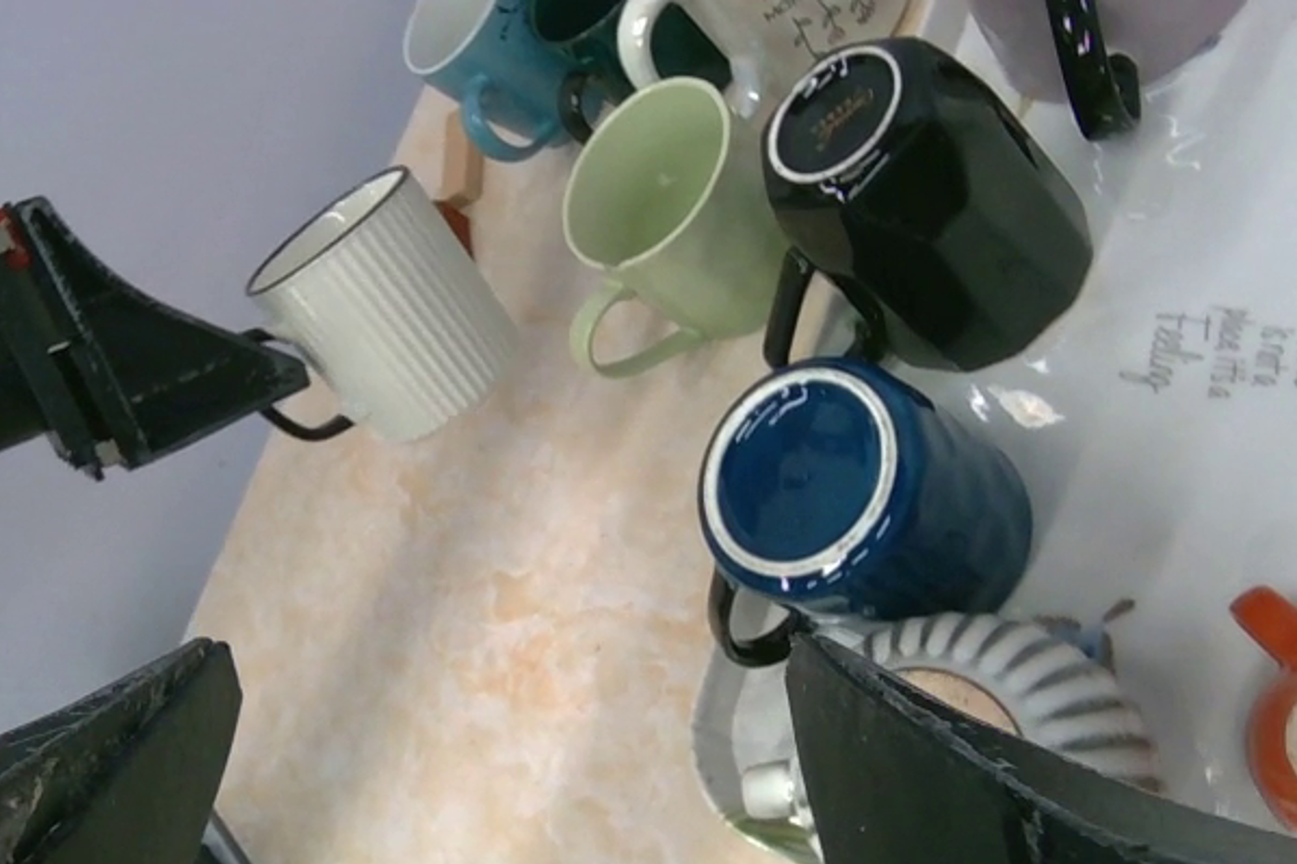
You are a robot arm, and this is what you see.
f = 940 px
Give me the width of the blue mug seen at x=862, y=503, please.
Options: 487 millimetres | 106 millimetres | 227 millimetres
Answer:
106 millimetres
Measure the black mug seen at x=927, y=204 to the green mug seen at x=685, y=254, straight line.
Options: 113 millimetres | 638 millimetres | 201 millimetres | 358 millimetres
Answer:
113 millimetres
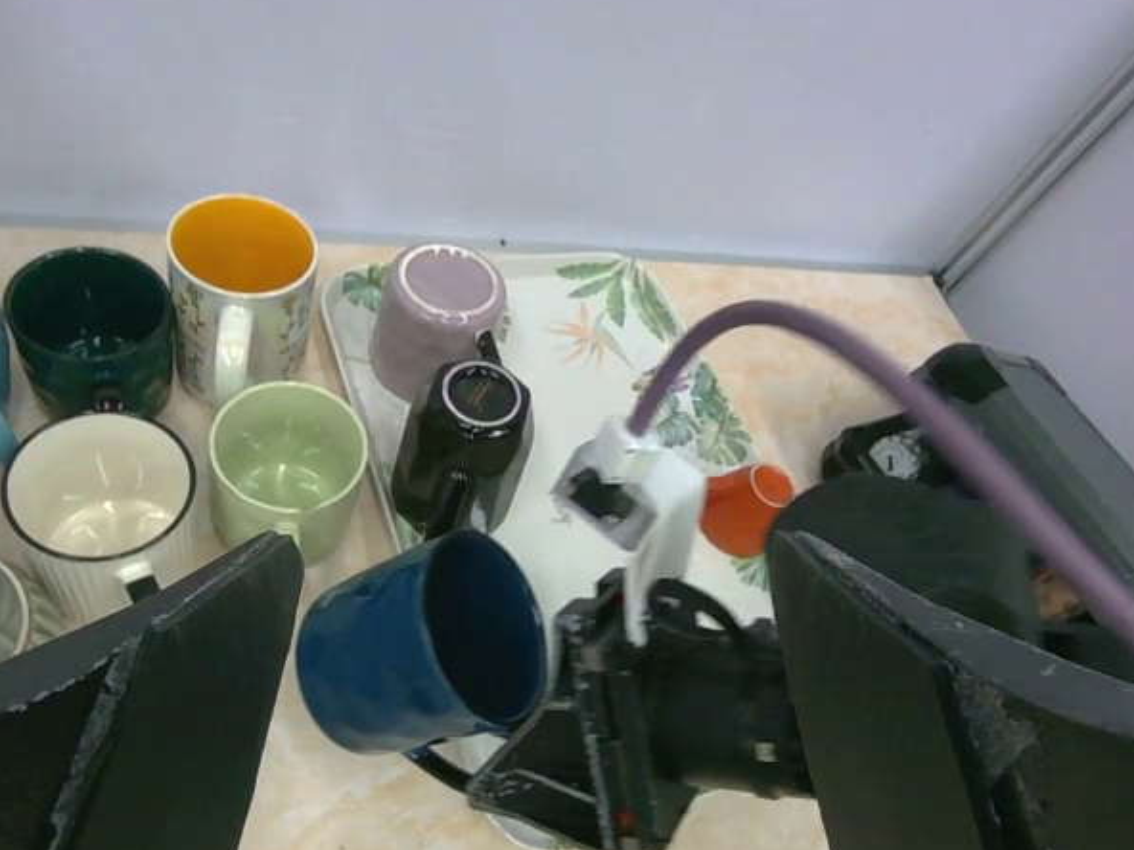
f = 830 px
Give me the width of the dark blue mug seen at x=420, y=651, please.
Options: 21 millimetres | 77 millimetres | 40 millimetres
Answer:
77 millimetres
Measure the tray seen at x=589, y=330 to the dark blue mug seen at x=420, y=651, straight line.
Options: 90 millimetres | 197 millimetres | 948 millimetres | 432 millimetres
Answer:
432 millimetres
